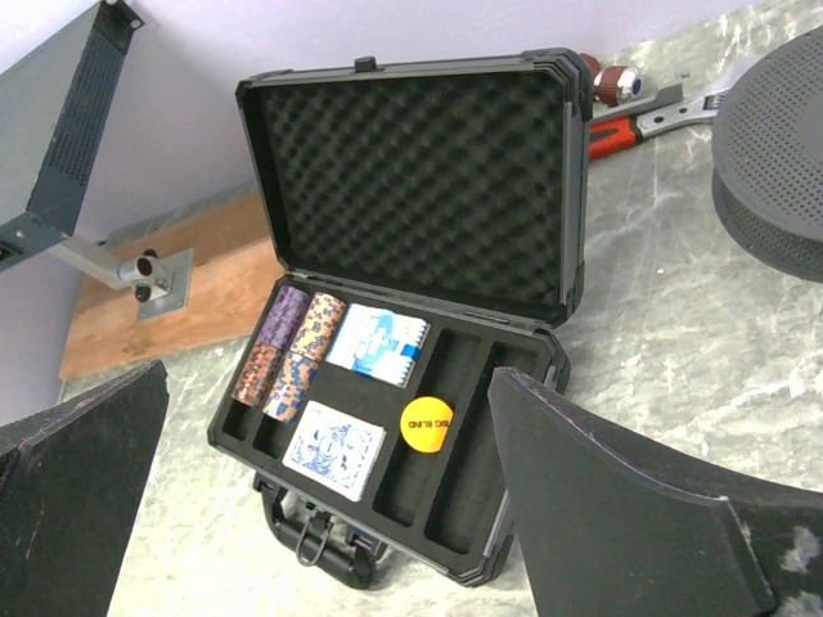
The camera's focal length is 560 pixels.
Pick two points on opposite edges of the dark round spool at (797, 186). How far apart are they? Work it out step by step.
True size ≈ 18.7 cm
Edge pixels: (797, 37), (797, 275)
Apparent size = 275 - 37 = 238 px
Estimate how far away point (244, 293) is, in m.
0.733
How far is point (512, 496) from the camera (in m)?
0.129
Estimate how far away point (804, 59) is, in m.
0.427
